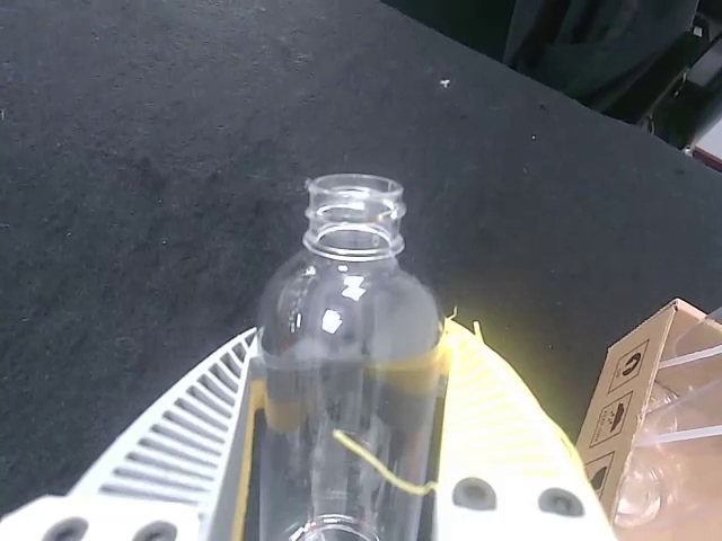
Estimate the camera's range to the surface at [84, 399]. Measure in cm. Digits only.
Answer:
21.9
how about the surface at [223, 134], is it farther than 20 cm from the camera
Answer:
Yep.
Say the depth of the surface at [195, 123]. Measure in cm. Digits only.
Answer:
32.5
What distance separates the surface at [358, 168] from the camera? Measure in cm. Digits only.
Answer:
32.7
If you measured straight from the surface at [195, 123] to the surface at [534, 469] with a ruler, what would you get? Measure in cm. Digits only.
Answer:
29.8
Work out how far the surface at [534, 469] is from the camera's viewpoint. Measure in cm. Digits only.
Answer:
8.4
